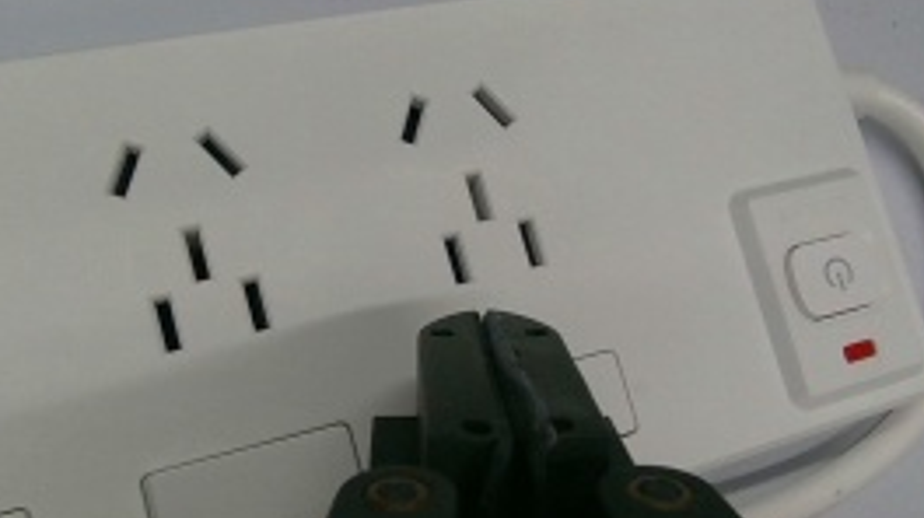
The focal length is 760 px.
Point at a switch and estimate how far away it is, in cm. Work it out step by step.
Position in the image: (831, 264)
Endpoints: (824, 238), (842, 310)
Span in pixels = √((842 - 824)² + (310 - 238)²) = 74 px
Physical span ≈ 1.2 cm
Distance = focal length × physical span / span in pixels = 760 × 1.2 / 74 = 12.3 cm
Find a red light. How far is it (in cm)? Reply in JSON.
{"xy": [859, 351], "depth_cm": 12.7}
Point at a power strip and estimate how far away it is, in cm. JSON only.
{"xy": [78, 274], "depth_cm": 10.6}
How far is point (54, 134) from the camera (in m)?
0.108
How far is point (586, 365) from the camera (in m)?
0.118
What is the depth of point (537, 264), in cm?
12.1
